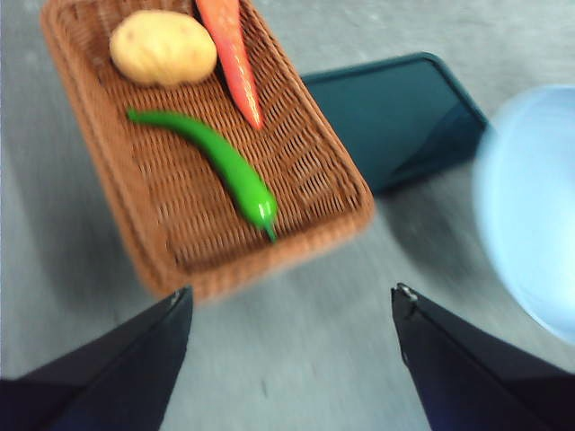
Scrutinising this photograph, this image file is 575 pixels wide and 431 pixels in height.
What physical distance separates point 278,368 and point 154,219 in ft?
0.509

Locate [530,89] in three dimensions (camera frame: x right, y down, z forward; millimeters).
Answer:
(339, -182, 589)

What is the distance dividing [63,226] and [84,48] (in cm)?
16.5

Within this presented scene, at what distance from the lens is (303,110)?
37.8 centimetres

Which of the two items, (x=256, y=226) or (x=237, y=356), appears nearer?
(x=237, y=356)

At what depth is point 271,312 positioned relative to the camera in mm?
343

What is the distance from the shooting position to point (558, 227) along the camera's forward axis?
0.371 meters

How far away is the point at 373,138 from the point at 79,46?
301mm

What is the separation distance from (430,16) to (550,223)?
0.384 metres

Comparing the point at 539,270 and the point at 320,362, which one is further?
the point at 539,270

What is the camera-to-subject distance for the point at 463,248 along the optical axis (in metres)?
0.425

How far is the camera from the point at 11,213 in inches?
12.68

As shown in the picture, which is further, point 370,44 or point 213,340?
point 370,44

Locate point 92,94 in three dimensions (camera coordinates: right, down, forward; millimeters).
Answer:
(-163, -98, 332)

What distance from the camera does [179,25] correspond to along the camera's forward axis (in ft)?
1.205

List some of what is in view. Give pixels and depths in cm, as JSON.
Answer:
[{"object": "carrot", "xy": [231, 54], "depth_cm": 38.8}, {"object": "green pepper", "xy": [216, 159], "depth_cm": 35.5}, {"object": "dark tray", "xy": [395, 117], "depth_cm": 48.2}, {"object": "potato", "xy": [163, 47], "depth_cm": 35.9}, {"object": "wicker basket", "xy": [319, 153], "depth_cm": 36.9}]

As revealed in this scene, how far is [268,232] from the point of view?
0.349 metres

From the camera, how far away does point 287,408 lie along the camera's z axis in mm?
314
